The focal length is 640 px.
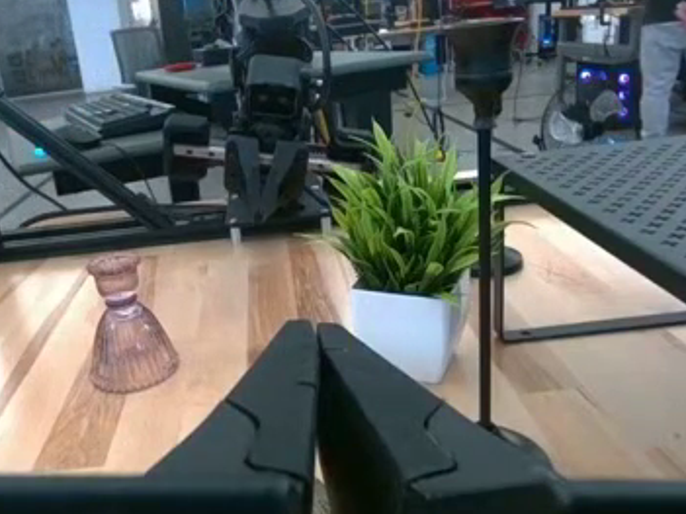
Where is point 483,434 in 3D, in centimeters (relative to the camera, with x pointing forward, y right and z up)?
(6.9, 1.4, -1.8)

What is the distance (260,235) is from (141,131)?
46.6 centimetres

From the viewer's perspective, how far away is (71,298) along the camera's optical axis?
589 millimetres

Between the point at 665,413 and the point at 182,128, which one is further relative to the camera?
the point at 182,128

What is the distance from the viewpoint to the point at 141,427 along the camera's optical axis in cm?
39.6

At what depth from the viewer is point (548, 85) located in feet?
12.387

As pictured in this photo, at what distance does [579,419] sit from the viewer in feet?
1.285

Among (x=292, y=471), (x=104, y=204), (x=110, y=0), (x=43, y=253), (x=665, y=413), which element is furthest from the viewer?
(x=110, y=0)

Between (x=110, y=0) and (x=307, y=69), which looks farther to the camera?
(x=110, y=0)

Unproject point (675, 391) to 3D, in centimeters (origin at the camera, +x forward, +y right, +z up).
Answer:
(41.4, 19.7, -8.1)

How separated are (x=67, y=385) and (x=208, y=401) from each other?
11.3 cm

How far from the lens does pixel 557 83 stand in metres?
3.607

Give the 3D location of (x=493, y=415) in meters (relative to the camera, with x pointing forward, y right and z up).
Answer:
(0.398, 0.088, -0.094)

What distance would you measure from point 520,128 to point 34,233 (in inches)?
133.56

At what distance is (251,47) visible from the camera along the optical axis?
563 millimetres

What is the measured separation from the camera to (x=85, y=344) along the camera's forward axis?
499 millimetres

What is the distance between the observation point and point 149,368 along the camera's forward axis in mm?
443

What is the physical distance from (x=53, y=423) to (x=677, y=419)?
0.377 m

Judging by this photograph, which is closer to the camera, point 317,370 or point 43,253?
point 317,370

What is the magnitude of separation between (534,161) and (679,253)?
0.528 feet

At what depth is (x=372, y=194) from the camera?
39.3 centimetres

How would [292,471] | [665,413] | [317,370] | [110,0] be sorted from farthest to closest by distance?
[110,0] > [665,413] > [317,370] > [292,471]
